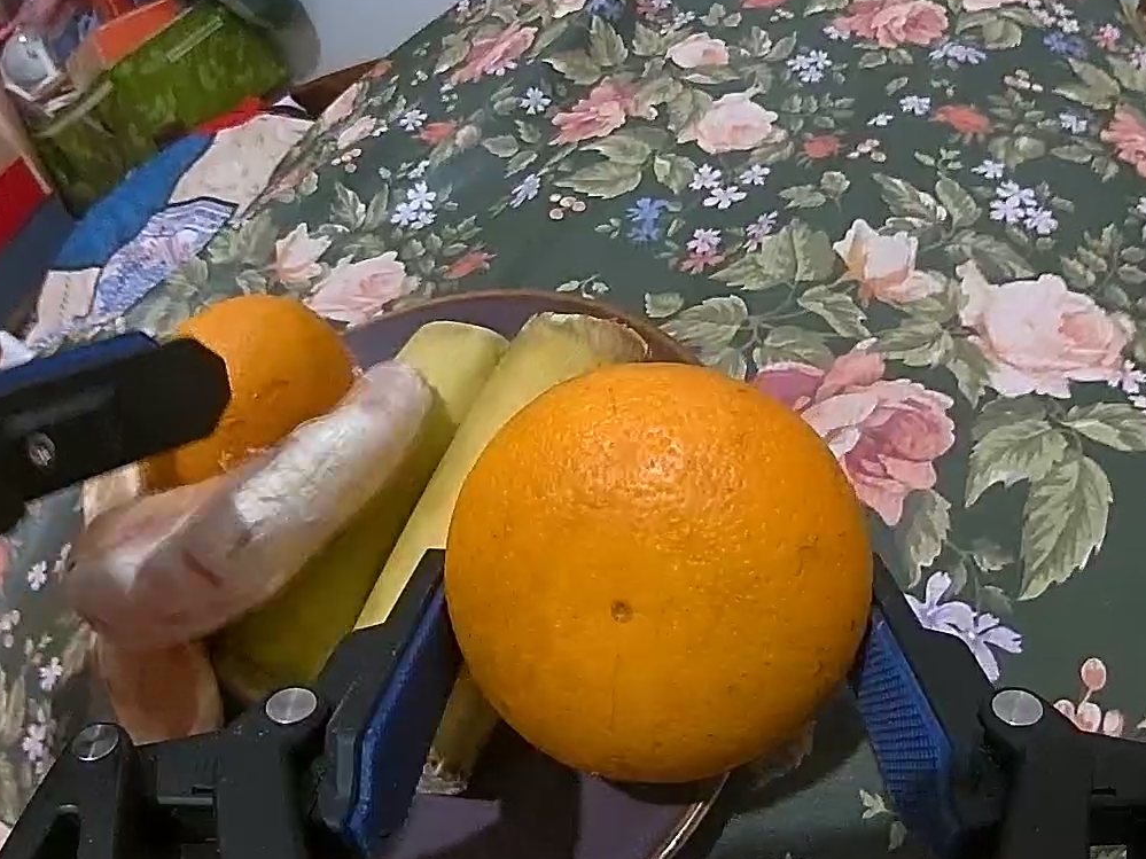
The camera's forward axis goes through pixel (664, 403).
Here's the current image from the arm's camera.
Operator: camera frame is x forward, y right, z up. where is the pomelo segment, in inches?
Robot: (4.6, -2.8, -0.8)
